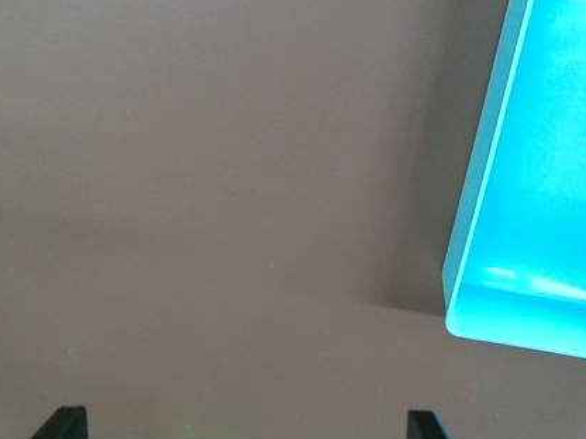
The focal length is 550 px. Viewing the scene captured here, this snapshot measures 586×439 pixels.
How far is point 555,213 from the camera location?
21.17 inches

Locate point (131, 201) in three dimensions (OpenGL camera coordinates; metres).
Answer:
(-0.174, 0.019, -0.588)

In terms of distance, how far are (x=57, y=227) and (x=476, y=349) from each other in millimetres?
484

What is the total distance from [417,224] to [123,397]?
41.5cm

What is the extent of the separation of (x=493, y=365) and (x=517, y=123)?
264 millimetres

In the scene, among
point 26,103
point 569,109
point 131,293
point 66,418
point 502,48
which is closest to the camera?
point 66,418

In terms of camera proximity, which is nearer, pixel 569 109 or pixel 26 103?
pixel 569 109

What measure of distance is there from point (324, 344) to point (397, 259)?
0.424 ft

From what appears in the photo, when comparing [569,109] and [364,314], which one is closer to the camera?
[569,109]

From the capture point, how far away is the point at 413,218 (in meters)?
0.557

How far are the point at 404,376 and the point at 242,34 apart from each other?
406 millimetres

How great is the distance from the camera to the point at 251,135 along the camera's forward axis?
1.807 feet

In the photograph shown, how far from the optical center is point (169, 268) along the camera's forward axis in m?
0.606

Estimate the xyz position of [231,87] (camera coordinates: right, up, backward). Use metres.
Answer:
(-0.061, 0.130, -0.539)

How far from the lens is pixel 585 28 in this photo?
48.7cm

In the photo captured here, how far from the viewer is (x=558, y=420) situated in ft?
1.993

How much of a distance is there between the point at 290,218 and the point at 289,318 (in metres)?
0.117

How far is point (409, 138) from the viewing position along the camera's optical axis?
53.4 centimetres

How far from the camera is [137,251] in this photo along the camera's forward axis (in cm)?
60.5

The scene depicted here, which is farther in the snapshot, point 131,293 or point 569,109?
point 131,293

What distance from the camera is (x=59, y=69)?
21.76 inches

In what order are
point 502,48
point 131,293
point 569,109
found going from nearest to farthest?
point 502,48 < point 569,109 < point 131,293

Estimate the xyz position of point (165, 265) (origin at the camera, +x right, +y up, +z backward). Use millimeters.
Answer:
(-142, -51, -606)
